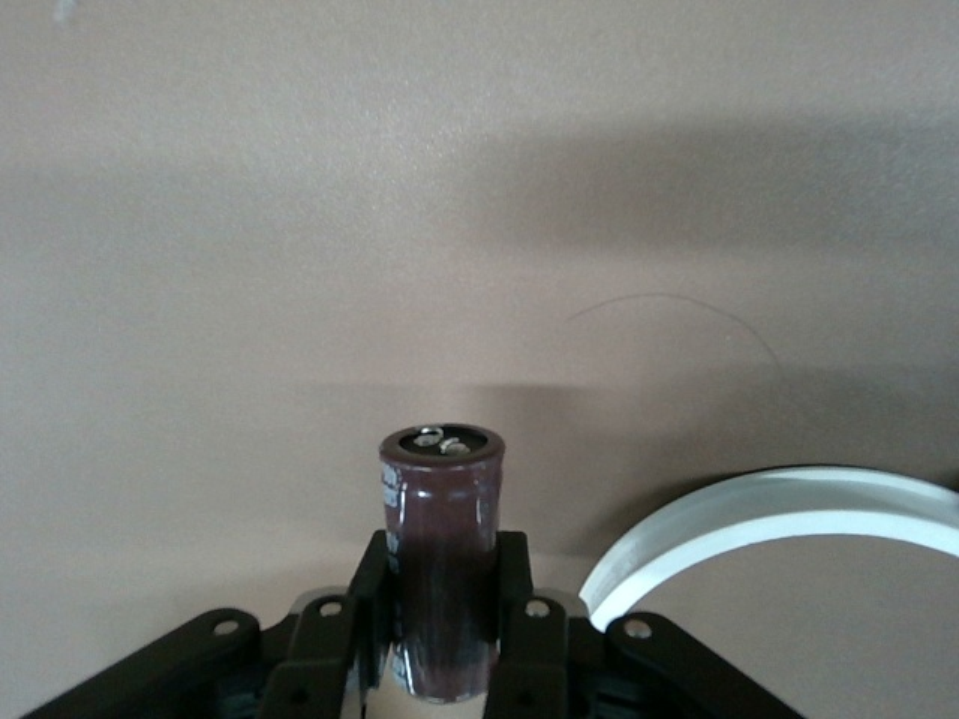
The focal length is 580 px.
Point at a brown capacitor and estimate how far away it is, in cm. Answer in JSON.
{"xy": [438, 563], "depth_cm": 12.9}
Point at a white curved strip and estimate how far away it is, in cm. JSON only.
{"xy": [766, 526], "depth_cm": 15.9}
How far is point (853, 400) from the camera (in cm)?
17.0
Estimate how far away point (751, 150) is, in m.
0.15
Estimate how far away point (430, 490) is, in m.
0.12
